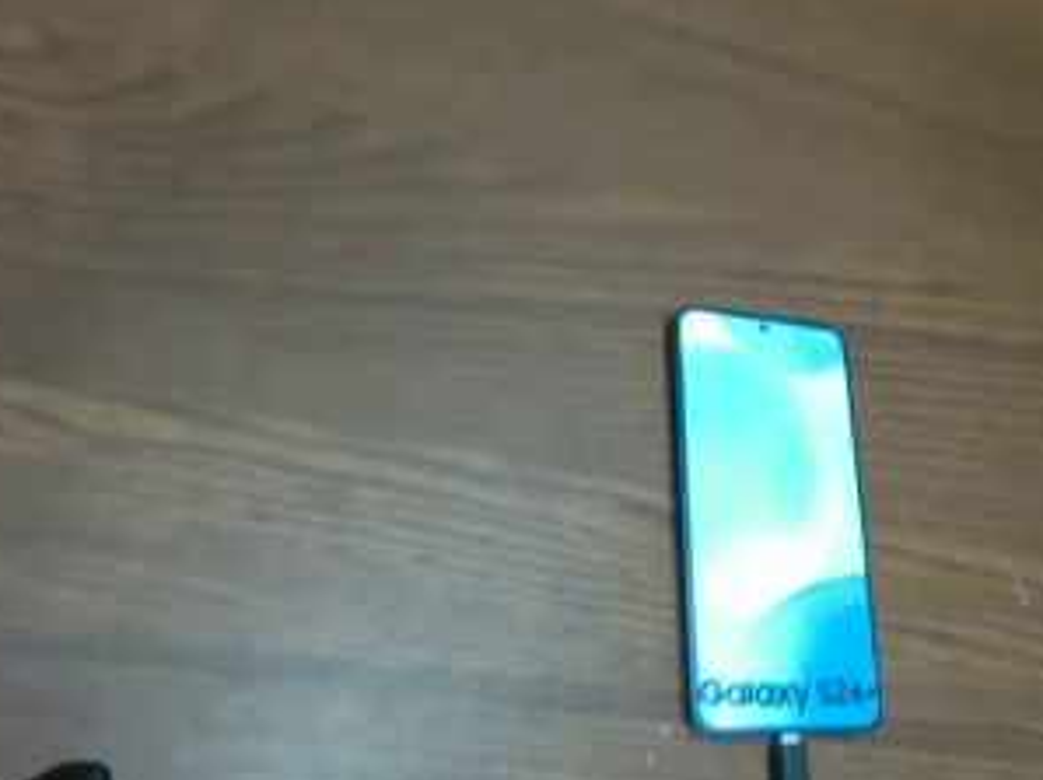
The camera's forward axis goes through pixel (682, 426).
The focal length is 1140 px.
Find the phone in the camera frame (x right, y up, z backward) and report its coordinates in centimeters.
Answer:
[3.7, -6.4, -40.8]
